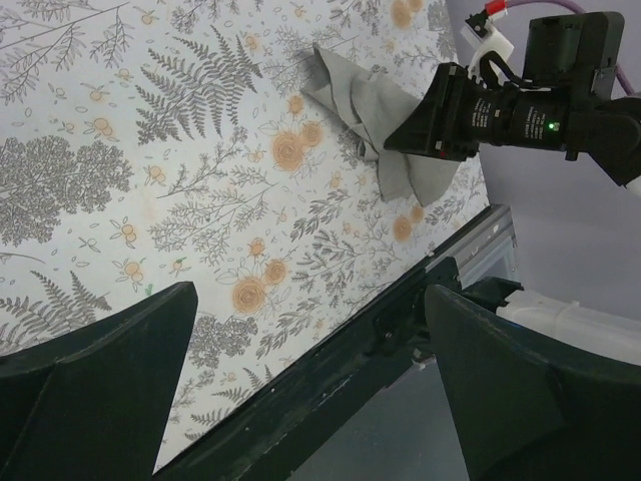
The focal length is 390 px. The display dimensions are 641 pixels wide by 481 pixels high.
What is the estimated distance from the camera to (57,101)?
1.066 ft

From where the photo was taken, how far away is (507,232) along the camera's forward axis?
0.76 metres

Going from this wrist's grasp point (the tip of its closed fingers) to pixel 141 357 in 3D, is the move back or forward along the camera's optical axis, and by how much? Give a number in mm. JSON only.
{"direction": "back", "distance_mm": 46}

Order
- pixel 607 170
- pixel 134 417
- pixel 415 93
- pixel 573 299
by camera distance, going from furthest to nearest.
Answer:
1. pixel 573 299
2. pixel 415 93
3. pixel 607 170
4. pixel 134 417

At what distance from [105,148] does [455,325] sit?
13.48 inches

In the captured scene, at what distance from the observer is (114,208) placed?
0.36 m

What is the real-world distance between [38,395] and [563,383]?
90 mm

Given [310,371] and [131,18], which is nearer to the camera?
[131,18]

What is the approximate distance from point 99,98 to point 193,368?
0.900 ft

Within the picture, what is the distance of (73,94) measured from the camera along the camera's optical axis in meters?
0.33

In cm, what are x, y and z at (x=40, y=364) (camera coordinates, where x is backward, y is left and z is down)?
(-7.2, 5.0, 2.2)

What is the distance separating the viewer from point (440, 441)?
0.68 metres

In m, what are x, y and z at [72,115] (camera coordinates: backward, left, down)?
(-0.332, 0.205, -0.110)

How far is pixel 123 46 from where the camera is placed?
1.150ft

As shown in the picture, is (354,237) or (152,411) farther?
(354,237)

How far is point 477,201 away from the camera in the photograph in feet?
2.28

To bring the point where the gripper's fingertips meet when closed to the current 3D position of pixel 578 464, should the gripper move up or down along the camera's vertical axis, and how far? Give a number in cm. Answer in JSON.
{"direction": "down", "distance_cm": 2.0}

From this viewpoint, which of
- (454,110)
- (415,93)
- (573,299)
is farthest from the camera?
(573,299)

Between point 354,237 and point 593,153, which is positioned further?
point 354,237

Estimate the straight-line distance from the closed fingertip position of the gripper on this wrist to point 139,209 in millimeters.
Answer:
277

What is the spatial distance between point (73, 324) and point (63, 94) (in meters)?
0.20

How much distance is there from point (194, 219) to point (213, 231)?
0.02 m

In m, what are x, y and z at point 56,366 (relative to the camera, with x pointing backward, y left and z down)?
(-0.071, 0.047, 0.022)

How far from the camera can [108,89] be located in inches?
13.64

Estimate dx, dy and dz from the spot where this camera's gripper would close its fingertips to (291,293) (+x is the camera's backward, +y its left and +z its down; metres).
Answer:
(-0.327, 0.024, 0.041)

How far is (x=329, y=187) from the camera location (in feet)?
1.63

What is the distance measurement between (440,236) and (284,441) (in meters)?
0.39
